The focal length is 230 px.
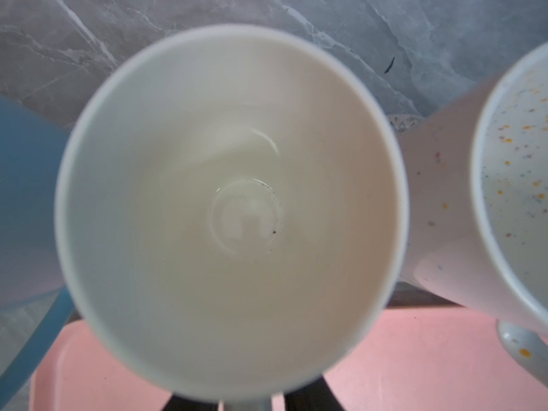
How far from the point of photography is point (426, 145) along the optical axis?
91 millimetres

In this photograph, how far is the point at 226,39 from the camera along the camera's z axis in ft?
0.18

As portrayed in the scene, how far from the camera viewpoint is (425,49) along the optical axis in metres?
0.19

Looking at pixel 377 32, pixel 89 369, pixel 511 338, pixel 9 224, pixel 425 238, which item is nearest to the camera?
pixel 9 224

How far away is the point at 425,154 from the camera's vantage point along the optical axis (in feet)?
0.29

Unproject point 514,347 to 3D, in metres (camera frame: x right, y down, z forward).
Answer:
(0.113, 0.063, 0.123)

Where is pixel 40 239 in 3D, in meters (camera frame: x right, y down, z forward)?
(-0.077, 0.011, 0.069)

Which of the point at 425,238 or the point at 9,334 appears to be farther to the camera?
the point at 9,334

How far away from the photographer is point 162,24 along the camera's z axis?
0.17m

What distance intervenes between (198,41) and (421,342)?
0.658ft

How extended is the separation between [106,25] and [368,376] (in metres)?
0.31

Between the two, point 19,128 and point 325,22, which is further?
point 325,22

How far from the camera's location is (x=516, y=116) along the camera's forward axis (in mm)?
117

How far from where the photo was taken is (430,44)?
0.623 feet

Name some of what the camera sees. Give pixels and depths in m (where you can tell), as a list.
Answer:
- light blue cup (20, 199): 0.060 m
- plain white cup (230, 199)

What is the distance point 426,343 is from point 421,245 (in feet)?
0.36

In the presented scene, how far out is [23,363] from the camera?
0.09m

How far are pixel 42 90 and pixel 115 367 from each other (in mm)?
199
